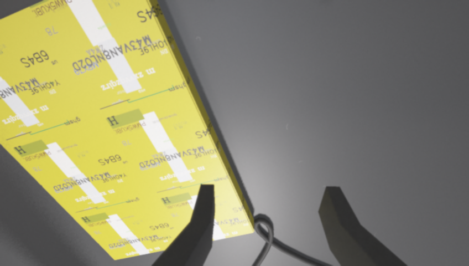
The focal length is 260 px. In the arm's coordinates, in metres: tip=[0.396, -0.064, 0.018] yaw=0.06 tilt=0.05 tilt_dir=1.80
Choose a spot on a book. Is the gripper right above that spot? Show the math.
Book: pixel (113, 122)
Going straight down, the gripper lands at: (259, 123)
Gap right in the picture ≈ -0.106 m
Gap up in the picture ≈ 0.006 m
Picture right, in the arm's axes = (cos(yaw), sin(yaw)) = (cos(0.06), sin(0.06)) = (0.998, 0.060)
Picture up, in the arm's axes = (-sin(yaw), cos(yaw)) = (-0.060, 0.998)
Move = gap right * picture right + gap up * picture up = -0.106 * (0.998, 0.060) + 0.006 * (-0.060, 0.998) = (-0.106, 0.000) m
New position = tip + move = (0.396, -0.064) + (-0.106, 0.000) = (0.290, -0.064) m
Distance to move = sqrt((-0.106)^2 + 0.000^2) = 0.106 m
Lined up (within 0.02 m)? 0.106 >= 0.02, so no
